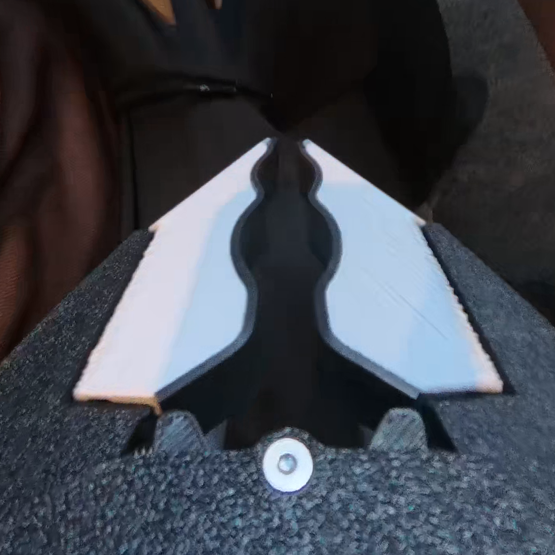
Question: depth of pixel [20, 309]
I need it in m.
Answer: 0.154 m.

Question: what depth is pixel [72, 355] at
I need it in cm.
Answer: 7.4 cm.

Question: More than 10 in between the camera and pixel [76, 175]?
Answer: No.

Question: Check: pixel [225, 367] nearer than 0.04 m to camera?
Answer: No.

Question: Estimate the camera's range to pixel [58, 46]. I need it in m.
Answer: 0.186 m.

